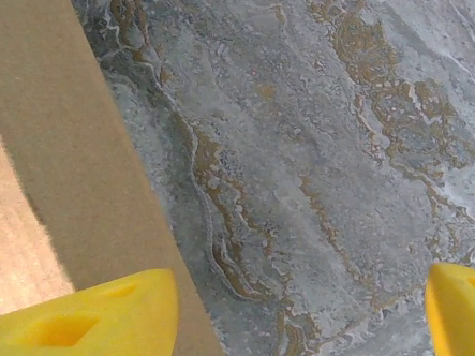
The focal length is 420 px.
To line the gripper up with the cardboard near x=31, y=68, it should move 7 centimeters left and 4 centimeters up.
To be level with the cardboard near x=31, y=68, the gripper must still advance 4 centimeters.
